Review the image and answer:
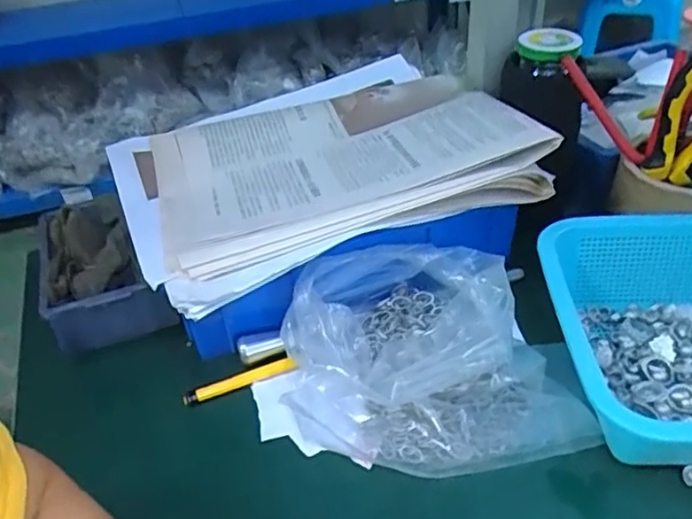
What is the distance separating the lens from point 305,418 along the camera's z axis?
0.393 meters

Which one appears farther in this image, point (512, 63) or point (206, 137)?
point (206, 137)

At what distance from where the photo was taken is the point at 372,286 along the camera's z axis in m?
0.449

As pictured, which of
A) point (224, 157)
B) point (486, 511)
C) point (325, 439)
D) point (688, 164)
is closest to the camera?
point (486, 511)

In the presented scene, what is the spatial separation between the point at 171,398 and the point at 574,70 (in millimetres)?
384

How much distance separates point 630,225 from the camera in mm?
446

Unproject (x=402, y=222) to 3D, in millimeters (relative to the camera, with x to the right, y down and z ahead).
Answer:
(39, -25, 424)

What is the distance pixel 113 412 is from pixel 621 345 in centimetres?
37.4

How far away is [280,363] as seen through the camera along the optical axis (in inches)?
17.77

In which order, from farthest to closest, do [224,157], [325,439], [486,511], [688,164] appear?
[224,157] → [688,164] → [325,439] → [486,511]

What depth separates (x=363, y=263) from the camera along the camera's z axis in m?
0.438

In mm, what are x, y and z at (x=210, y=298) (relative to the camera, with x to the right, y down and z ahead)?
(-84, 24, 379)

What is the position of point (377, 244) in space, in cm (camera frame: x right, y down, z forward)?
(2.2, -1.1, 43.5)

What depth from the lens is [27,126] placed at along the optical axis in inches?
98.08

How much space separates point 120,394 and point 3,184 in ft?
7.469

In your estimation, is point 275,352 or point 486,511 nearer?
point 486,511

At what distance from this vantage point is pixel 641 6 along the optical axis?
65.28 inches

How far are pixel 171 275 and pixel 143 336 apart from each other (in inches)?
4.72

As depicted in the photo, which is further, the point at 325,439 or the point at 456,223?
the point at 456,223

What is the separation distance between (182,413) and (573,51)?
0.394m

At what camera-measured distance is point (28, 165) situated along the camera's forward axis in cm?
247.8

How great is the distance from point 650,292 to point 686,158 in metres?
0.102

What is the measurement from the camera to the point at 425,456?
0.387m
